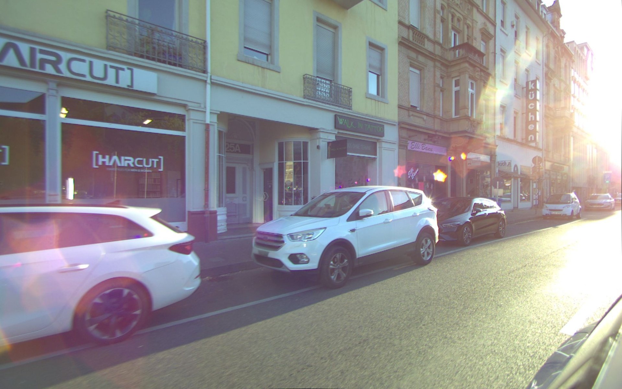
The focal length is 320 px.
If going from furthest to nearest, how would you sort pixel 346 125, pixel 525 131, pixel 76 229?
pixel 525 131 > pixel 346 125 > pixel 76 229

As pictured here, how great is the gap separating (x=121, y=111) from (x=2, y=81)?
3.01 metres

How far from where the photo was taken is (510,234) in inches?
449

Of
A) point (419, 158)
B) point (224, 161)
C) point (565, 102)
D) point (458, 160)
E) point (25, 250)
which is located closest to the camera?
point (25, 250)

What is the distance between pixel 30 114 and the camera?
22.1 feet

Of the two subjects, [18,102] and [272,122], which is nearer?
[18,102]

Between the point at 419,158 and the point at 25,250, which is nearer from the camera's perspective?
the point at 25,250

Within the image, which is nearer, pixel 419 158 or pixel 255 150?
pixel 255 150

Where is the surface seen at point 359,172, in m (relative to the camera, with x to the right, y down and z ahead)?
(2.63, -0.86, 16.05)

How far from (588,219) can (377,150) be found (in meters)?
13.4

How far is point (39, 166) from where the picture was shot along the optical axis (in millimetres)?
10666

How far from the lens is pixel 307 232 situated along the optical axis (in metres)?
5.21

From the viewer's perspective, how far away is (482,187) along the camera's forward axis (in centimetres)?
2224

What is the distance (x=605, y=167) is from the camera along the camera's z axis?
5042 cm

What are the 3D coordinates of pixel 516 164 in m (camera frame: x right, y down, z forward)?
(16.07, -1.97, 24.64)

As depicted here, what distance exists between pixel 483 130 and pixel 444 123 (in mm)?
2550

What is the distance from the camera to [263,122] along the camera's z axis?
12.9 m

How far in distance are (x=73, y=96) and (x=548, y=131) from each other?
37.8 m

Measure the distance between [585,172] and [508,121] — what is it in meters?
27.4

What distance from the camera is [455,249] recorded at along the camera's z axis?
28.1ft

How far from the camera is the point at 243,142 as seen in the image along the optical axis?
13009 millimetres

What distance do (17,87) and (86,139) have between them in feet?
17.3

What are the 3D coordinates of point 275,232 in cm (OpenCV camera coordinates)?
(-51, 66, 531)
